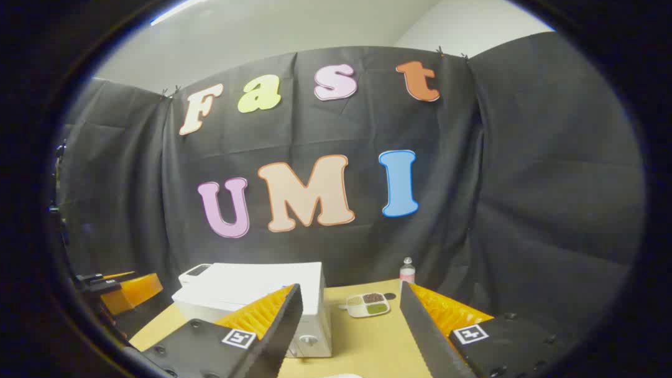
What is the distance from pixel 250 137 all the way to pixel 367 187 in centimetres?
57.3

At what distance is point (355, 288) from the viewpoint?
79.8 cm

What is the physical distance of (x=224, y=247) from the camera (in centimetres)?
80.9

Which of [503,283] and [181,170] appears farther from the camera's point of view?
[181,170]

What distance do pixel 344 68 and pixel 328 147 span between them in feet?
1.578

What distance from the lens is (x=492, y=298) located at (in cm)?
59.2

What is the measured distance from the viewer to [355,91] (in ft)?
2.653

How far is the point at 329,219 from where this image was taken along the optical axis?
31.78 inches

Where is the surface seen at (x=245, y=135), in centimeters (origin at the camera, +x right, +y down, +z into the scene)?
(-40.8, -28.1, 80.7)

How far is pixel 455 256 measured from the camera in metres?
0.827

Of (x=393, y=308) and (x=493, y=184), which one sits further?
(x=493, y=184)

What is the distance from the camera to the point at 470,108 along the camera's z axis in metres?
0.759

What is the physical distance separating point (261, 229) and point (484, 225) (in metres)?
1.015

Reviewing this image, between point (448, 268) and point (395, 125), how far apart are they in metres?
0.845

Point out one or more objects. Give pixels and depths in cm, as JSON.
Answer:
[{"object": "microwave oven", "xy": [258, 292], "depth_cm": 42.6}]

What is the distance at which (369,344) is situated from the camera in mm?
419

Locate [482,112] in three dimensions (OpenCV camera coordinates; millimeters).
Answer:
(725, -464, 732)

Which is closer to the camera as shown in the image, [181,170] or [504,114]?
[504,114]
